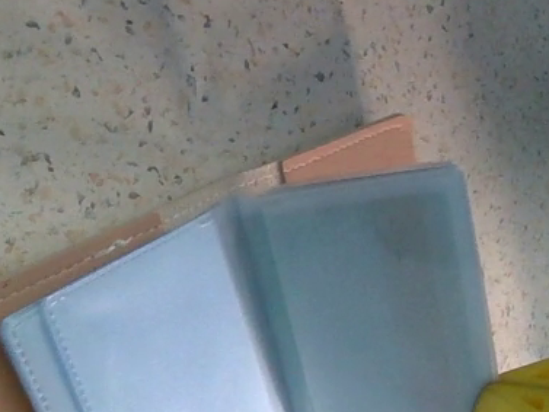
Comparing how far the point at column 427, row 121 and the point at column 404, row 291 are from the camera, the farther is the point at column 427, row 121.
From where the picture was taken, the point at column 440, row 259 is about 15 centimeters away.
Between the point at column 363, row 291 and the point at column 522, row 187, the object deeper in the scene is the point at column 522, row 187.
